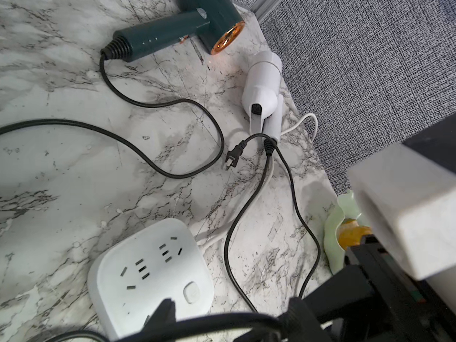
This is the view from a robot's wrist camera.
<question>Can you confirm the jaws are lined up with the plug seen at (233,155) to within 4.1 cm?
1) No
2) Yes</question>
<answer>1) No</answer>
<question>With depth held fixed, what translation aligns the gripper with the copper-ringed teal blow dryer seen at (209,17)?
1) right by 3 cm, down by 12 cm
2) left by 3 cm, up by 12 cm
3) left by 3 cm, down by 12 cm
4) right by 3 cm, up by 12 cm</question>
<answer>2) left by 3 cm, up by 12 cm</answer>
<question>Is the white socket block seen at (151,268) located at the right of the gripper, in this picture?
1) Yes
2) No</question>
<answer>2) No</answer>
